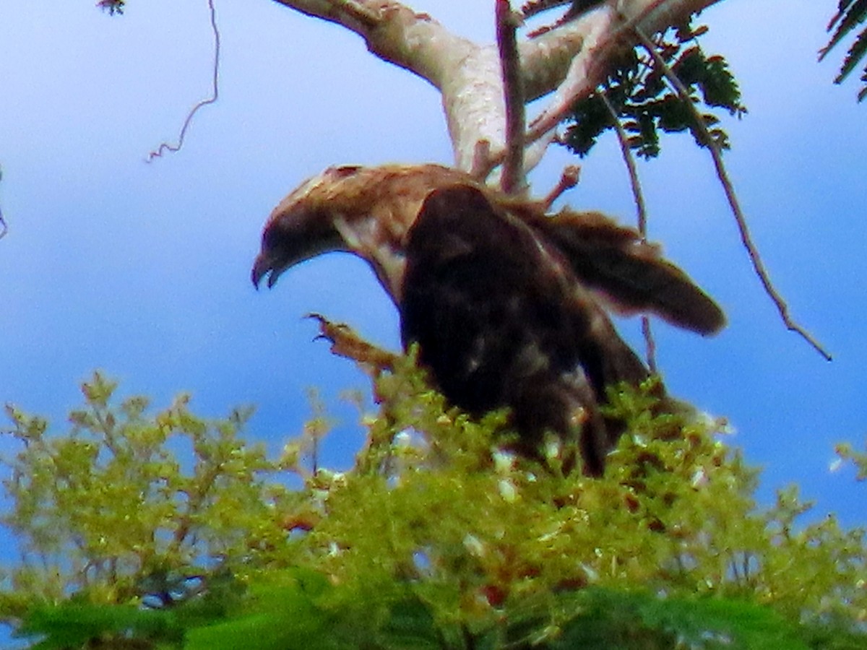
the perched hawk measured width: 0.2 meters
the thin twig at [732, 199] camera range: 2.2 meters
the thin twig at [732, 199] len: 0.4 meters
